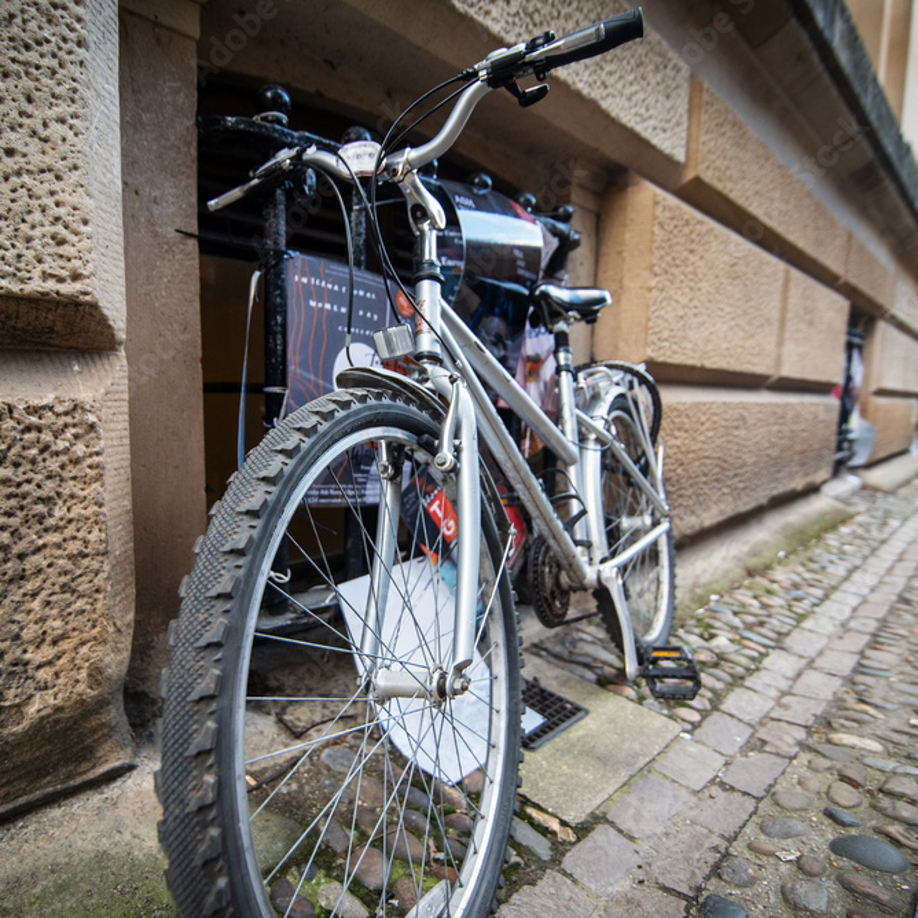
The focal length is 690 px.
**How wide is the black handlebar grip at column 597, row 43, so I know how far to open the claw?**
2.8 cm

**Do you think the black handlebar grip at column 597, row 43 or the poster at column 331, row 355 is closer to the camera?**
the black handlebar grip

